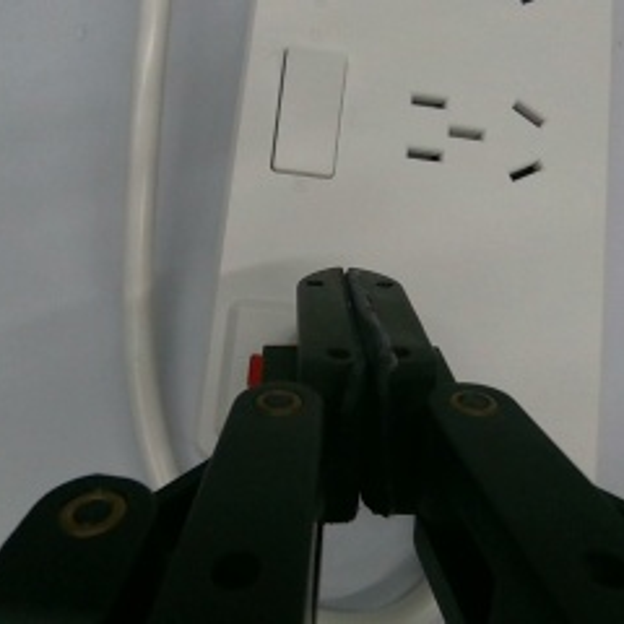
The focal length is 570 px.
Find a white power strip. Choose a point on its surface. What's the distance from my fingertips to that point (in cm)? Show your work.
Where the fingertips would meet: pixel (358, 344), depth ≈ 11.2 cm
White power strip: pixel (419, 157), depth ≈ 12.5 cm
Ahead = object depth − fingertip depth = 12.5 − 11.2 = 1.3 cm
Right of the fingertips ≈ 1.5 cm
Down from the fingertips ≈ -4.1 cm
Total distance = √(ahead² + right² + down²) = √(1.3² + 1.5² + (-4.1)²) = 4.6 cm
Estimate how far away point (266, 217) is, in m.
0.12
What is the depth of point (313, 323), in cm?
8.6
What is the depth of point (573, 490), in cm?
6.0
